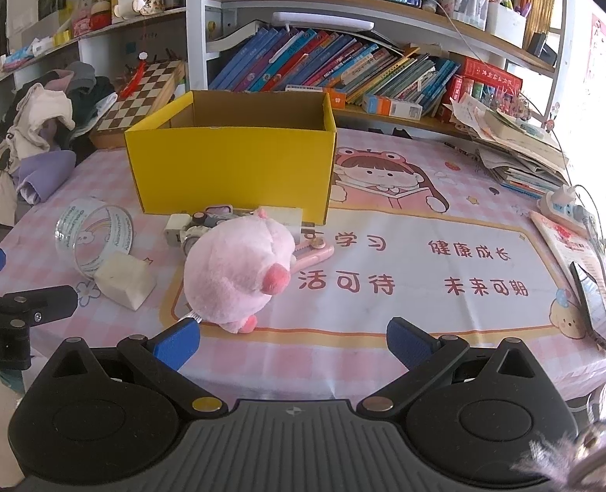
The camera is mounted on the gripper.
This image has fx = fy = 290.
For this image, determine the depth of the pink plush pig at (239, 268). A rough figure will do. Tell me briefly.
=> Approximately 18 cm.
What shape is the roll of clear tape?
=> A round ring
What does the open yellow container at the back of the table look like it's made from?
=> It looks like it's made of cardboard.
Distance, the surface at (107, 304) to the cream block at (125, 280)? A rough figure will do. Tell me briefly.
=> Straight line: 4 cm.
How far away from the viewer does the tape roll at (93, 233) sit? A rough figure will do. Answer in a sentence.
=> It's about 31 cm away.
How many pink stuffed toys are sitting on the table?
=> There is one pink stuffed toy.
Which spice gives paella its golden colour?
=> Saffron
